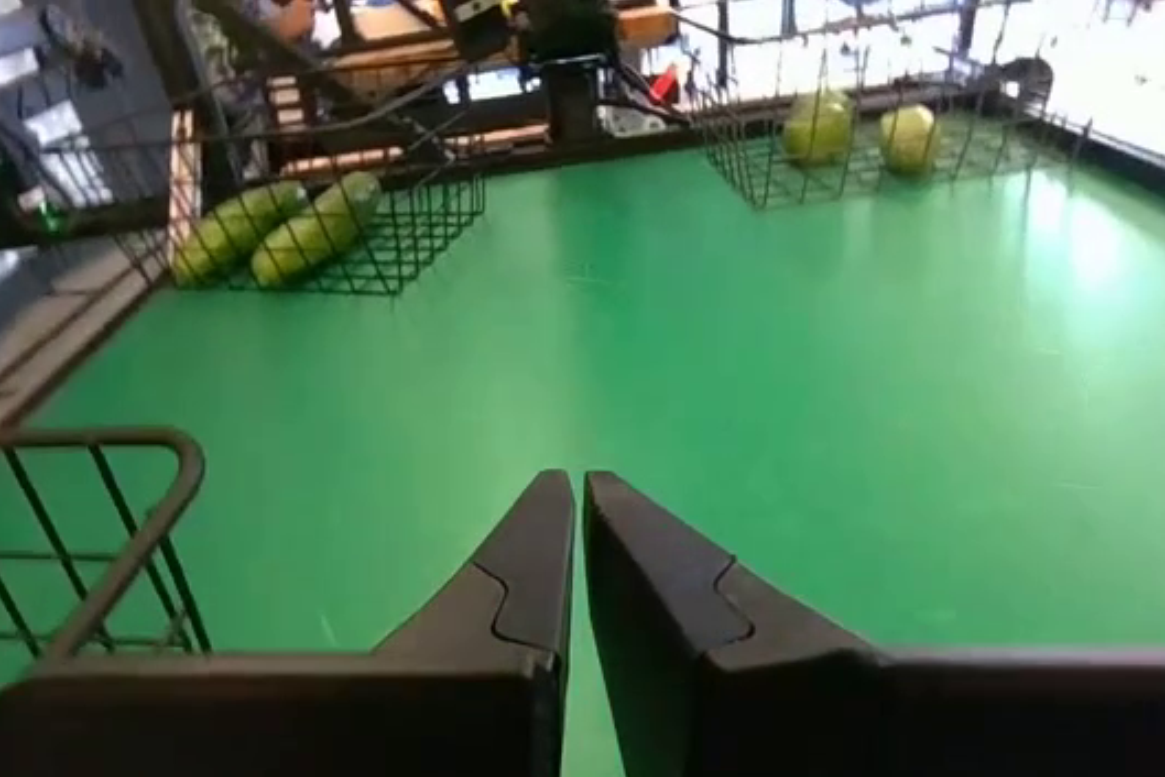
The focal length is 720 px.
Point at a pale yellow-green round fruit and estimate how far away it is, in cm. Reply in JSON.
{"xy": [910, 130], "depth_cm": 55.3}
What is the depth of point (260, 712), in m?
0.034
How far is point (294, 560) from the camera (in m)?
0.308
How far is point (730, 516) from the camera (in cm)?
28.8
